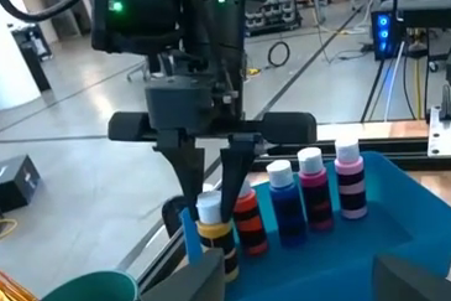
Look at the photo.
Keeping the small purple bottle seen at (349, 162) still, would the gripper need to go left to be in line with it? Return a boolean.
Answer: false
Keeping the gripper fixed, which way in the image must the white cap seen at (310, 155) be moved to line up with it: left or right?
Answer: left
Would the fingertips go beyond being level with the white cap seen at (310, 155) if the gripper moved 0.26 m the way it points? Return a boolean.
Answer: false
